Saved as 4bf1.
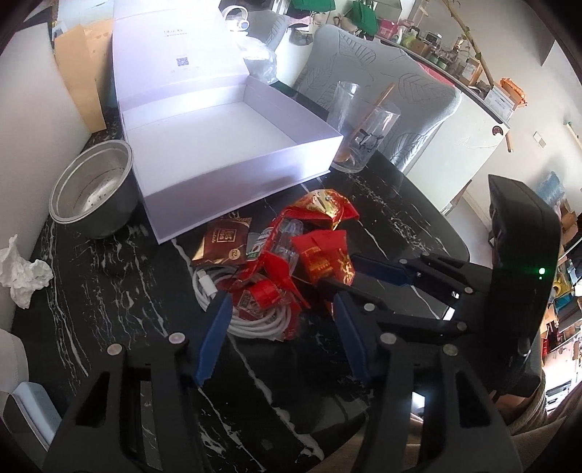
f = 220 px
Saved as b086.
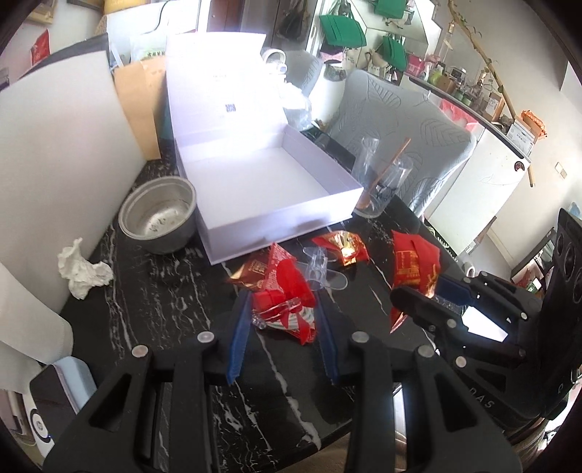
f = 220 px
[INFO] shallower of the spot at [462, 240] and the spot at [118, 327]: spot at [118, 327]
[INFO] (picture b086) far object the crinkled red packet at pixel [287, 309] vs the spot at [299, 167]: spot at [299, 167]
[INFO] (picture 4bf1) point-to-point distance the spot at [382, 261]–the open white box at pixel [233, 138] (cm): 23.8
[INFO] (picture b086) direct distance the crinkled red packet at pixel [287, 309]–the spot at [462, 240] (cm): 178.3
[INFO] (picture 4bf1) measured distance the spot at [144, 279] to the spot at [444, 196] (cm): 176.7
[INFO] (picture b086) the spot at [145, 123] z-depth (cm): 30.2
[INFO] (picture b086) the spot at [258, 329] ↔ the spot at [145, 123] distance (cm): 37.4
